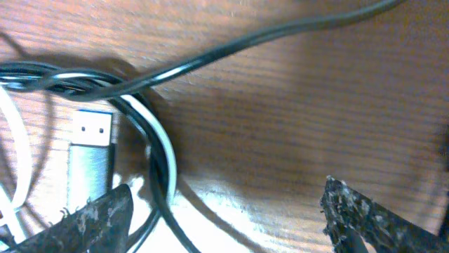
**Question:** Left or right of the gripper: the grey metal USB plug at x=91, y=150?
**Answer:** My answer: left.

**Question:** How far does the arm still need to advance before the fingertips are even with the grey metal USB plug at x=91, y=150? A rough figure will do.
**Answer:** I'd say 2 centimetres.

